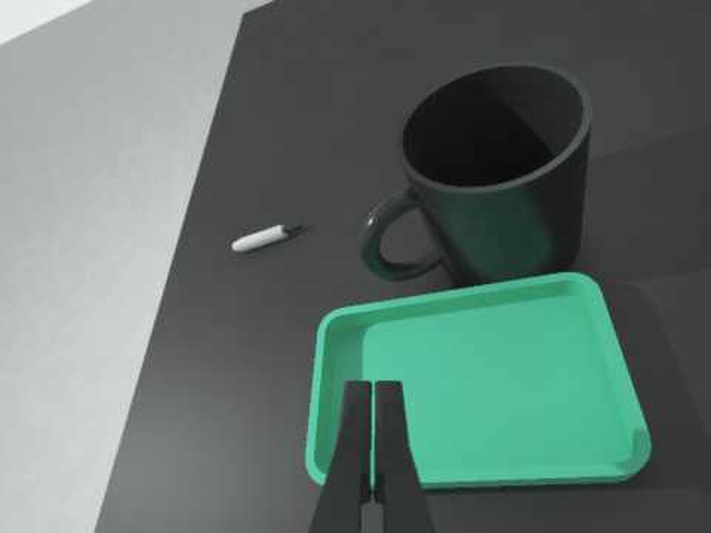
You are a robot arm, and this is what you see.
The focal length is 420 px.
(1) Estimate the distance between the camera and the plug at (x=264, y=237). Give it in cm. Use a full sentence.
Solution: The camera sees the plug at (x=264, y=237) at a depth of 30 cm.
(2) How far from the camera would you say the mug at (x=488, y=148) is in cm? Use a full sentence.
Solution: From the look of it, the mug at (x=488, y=148) is 23 cm from the camera.
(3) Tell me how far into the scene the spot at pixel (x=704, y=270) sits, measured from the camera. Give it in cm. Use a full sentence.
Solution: Looking through the camera, the spot at pixel (x=704, y=270) is about 19 cm away.
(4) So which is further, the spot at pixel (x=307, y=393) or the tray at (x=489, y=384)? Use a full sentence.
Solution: Comparing the spot at pixel (x=307, y=393) with the tray at (x=489, y=384), the object at greater depth is the spot at pixel (x=307, y=393).
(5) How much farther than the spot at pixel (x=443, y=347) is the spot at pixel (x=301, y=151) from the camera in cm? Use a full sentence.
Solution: Along the depth axis, the spot at pixel (x=301, y=151) lies beyond the spot at pixel (x=443, y=347) by 15 cm.
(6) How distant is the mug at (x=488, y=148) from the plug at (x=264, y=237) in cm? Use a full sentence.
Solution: The direct distance between the plug at (x=264, y=237) and the mug at (x=488, y=148) works out to 16 cm.
